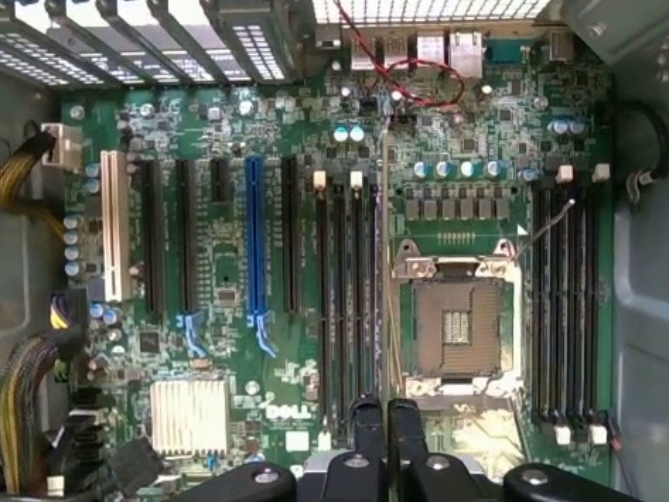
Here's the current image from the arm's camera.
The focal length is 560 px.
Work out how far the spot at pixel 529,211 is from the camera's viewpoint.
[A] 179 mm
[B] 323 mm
B
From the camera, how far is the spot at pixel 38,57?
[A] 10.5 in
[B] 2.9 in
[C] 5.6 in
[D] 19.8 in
A
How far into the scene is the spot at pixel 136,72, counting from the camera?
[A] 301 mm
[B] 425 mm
A
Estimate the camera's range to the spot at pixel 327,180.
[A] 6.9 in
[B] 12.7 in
B
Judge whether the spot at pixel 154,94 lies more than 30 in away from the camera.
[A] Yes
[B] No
B
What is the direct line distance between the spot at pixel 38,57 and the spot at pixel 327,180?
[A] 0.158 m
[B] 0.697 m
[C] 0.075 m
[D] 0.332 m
A
